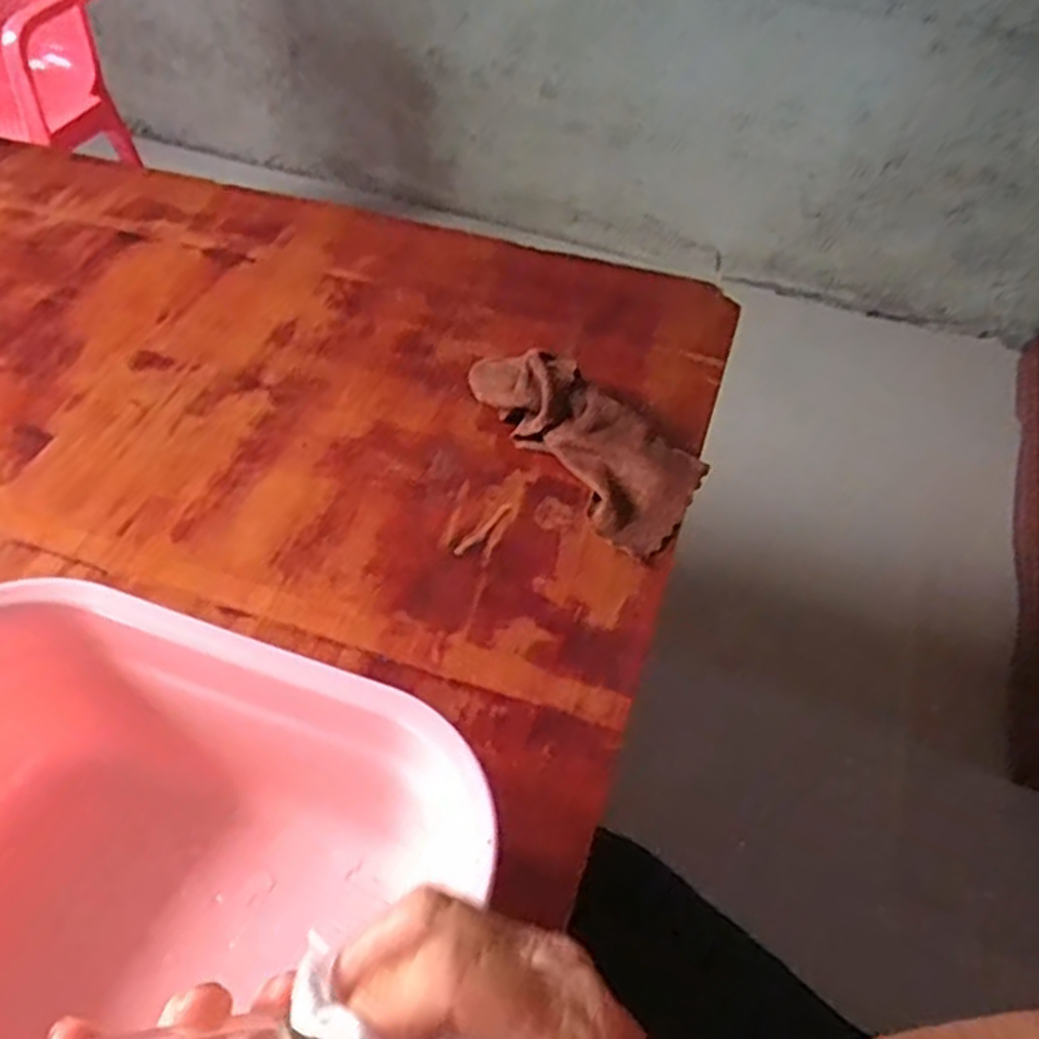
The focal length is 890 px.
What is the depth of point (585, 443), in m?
0.621
